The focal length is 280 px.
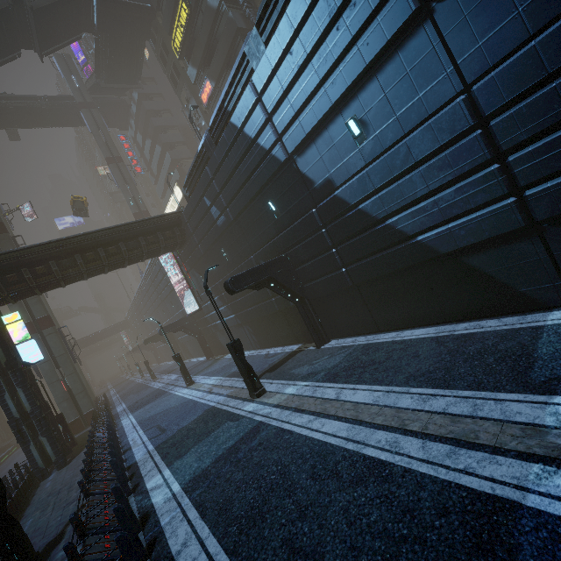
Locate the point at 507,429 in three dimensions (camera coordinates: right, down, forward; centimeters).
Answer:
(368, 243, 456)

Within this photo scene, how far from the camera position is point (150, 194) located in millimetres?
69938

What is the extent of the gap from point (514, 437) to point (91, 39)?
69.0 m

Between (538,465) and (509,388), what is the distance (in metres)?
1.83

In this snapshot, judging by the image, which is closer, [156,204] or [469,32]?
[469,32]

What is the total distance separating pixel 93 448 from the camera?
12961mm

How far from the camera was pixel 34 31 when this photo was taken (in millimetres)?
26391

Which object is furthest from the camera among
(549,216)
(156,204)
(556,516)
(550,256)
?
(156,204)

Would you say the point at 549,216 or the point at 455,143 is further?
the point at 455,143

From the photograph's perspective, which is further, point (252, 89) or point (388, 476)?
point (252, 89)

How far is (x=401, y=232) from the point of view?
930 centimetres

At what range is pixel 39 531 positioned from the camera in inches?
365

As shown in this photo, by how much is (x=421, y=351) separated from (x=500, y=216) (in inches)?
167

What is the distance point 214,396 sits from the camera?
48.1ft

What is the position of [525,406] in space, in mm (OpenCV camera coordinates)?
(4234, 2174, 4848)

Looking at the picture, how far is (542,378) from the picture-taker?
5266 mm

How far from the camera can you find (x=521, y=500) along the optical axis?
354cm

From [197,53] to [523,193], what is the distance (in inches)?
1290

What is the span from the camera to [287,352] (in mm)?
16016

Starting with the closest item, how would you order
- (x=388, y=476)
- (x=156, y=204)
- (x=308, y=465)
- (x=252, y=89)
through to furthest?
(x=388, y=476) < (x=308, y=465) < (x=252, y=89) < (x=156, y=204)

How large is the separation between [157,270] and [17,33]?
83.7 feet

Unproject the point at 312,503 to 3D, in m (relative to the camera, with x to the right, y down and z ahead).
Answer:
(0.58, 4.01, 5.04)

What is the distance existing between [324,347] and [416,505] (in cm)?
944
